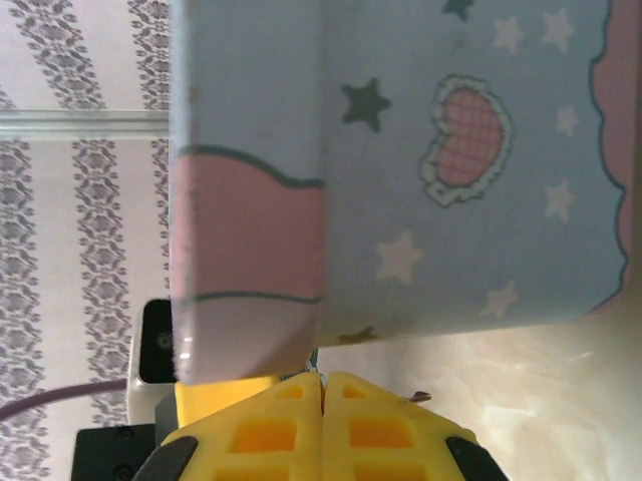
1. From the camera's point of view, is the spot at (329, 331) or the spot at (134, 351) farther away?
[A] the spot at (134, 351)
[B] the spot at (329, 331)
[A]
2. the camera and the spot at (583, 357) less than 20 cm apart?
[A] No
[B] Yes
[B]
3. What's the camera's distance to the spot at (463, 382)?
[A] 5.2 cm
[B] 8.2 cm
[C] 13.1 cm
[C]
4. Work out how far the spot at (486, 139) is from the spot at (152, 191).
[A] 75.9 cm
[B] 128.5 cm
[A]
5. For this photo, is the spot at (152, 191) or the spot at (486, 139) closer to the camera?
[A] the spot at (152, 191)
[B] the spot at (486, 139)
[B]
